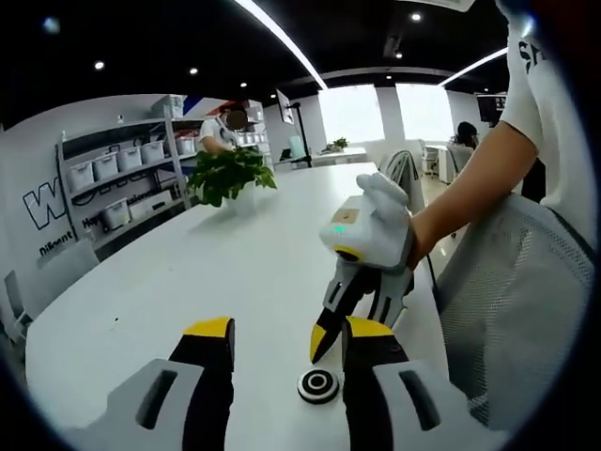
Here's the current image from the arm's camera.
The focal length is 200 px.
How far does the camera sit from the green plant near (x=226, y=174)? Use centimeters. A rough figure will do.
Somewhere near 71 cm.

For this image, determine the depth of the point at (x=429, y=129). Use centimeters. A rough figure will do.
The camera is 424 cm from the point at (x=429, y=129).

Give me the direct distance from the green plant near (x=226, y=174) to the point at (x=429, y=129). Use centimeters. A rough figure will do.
604 cm or so.

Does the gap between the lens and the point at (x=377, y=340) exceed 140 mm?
no

